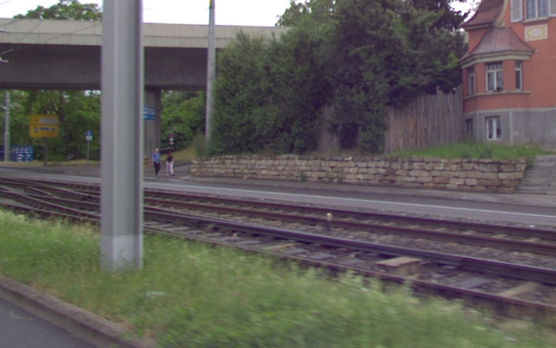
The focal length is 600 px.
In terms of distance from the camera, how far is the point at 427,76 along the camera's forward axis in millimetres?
26447

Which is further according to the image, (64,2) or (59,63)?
(64,2)

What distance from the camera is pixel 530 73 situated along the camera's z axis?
27.0 meters

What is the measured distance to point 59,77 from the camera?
161 feet

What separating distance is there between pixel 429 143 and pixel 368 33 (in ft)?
20.9

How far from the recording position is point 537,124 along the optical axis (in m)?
26.8

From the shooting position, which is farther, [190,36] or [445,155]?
[190,36]

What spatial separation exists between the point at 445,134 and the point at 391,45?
561 cm

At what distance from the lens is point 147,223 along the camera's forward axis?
42.4ft

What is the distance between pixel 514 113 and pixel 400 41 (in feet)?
21.7

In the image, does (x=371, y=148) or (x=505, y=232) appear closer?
(x=505, y=232)

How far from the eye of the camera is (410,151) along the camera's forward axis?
25.0m

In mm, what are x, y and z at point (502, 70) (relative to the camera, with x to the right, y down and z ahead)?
(10778, -4788, 27272)

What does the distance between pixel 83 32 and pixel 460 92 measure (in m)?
27.9

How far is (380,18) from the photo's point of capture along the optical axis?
87.6 feet

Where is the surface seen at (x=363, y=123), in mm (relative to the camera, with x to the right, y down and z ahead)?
(4012, -2270, 27676)

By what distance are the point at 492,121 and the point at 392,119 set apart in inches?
194

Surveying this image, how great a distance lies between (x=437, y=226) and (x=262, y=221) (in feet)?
12.2

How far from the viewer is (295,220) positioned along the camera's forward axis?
12549 mm

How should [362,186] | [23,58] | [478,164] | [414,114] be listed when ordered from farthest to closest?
1. [23,58]
2. [414,114]
3. [362,186]
4. [478,164]

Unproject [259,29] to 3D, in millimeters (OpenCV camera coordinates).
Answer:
(-1310, -10492, 45084)

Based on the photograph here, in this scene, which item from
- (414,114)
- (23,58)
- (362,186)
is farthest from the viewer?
(23,58)

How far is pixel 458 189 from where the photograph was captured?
75.0 feet
